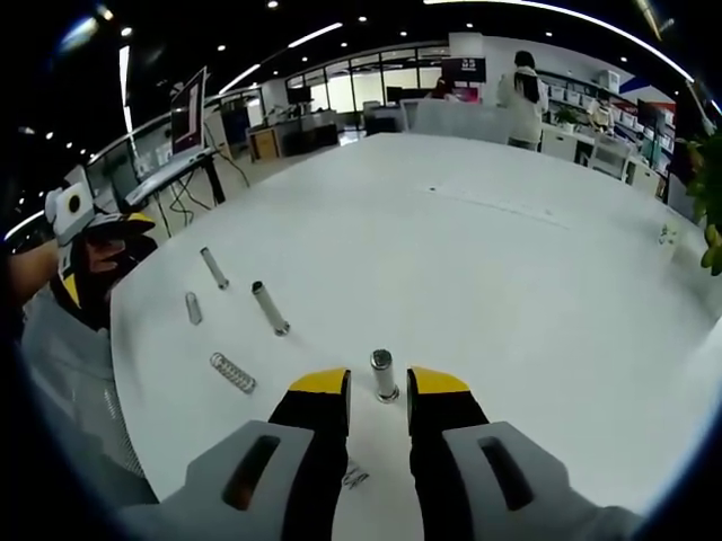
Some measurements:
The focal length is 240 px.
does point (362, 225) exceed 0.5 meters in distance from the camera no
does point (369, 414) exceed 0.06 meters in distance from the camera yes
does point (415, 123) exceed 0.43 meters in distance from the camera yes
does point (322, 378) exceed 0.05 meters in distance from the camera yes
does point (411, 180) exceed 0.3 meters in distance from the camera yes
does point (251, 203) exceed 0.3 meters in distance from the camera yes
